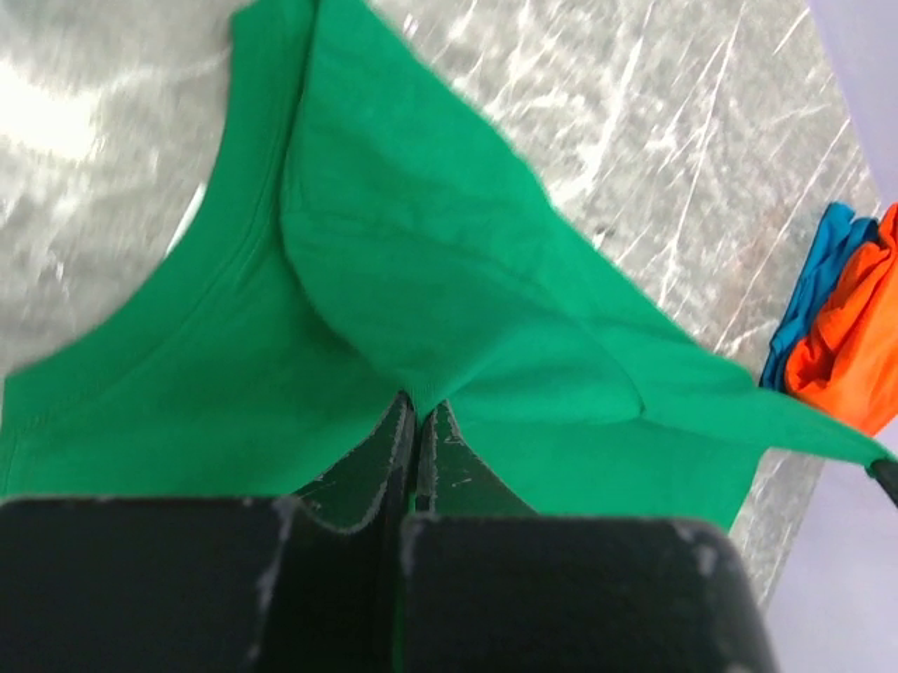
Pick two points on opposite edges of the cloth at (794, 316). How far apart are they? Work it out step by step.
Actual size ≈ 18.7 cm
Edges: (762, 371), (854, 218)
Apparent size = √((854 - 762)² + (371 - 218)²) = 179 px
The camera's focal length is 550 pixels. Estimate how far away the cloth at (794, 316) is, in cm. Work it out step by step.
Distance = focal length × actual size / apparent size = 550 × 18.7 / 179 = 57.5 cm
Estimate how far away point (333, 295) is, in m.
0.230
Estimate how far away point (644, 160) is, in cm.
37.1
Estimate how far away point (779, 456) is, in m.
0.627
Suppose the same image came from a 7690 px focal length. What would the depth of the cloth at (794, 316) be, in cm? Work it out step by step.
Distance = focal length × actual size / apparent size = 7690 × 18.7 / 179 = 803.4 cm
